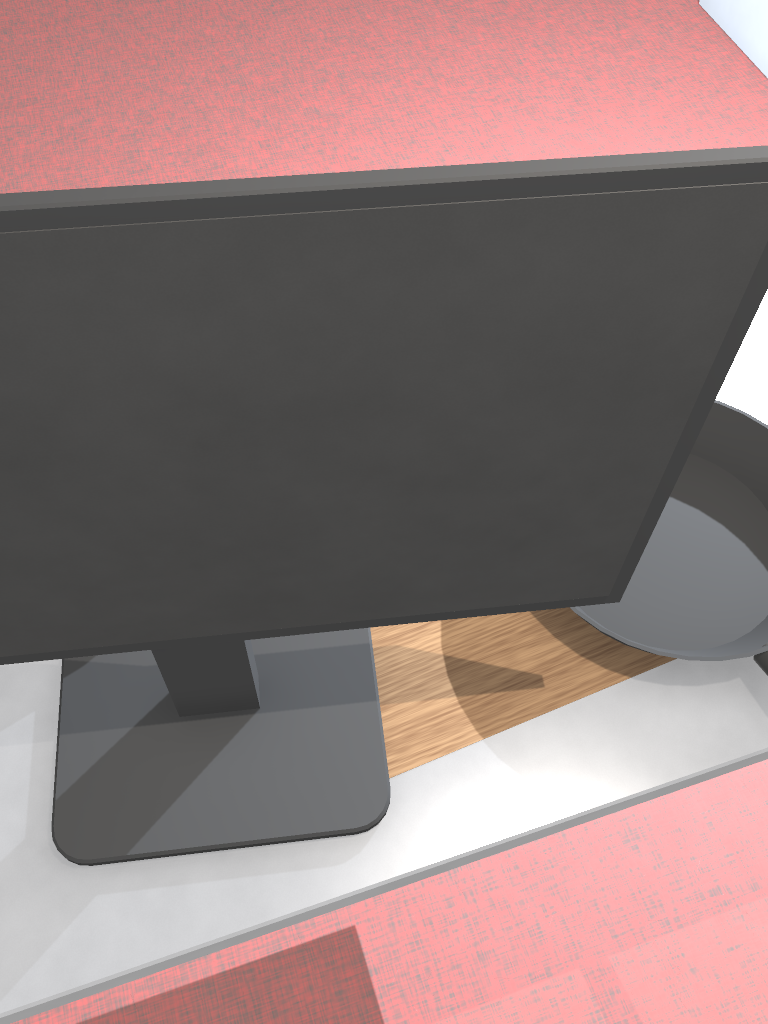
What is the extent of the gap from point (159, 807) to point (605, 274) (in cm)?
45.5

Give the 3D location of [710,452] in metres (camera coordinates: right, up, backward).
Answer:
(0.268, 0.049, -0.796)

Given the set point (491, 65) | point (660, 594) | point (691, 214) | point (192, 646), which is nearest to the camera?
point (691, 214)

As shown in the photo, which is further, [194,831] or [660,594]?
[660,594]

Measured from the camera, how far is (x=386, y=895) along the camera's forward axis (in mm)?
1450

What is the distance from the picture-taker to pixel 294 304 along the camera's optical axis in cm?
34.1

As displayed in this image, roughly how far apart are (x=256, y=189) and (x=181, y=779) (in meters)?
0.448

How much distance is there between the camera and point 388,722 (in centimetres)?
67.5

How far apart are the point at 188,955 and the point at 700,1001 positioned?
3.458 ft

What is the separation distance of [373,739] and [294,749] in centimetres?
5.4

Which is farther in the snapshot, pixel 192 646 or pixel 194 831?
pixel 194 831

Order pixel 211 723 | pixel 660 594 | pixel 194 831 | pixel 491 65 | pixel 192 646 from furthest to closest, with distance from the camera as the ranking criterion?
pixel 491 65 > pixel 660 594 > pixel 211 723 > pixel 194 831 > pixel 192 646

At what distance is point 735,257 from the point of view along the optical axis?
1.143 feet

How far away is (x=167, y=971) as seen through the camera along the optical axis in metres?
1.388

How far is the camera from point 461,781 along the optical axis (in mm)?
653

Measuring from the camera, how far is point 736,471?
78.9 cm

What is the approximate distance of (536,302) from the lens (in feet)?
1.165

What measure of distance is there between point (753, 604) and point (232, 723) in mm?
393

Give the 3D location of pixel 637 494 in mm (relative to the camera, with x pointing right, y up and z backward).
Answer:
(124, 9, -475)

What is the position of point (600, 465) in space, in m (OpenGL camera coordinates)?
(0.101, 0.022, -0.450)

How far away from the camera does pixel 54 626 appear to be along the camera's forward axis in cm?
51.5

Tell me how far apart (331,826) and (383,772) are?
1.93 inches

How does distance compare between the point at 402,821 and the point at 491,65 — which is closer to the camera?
the point at 402,821
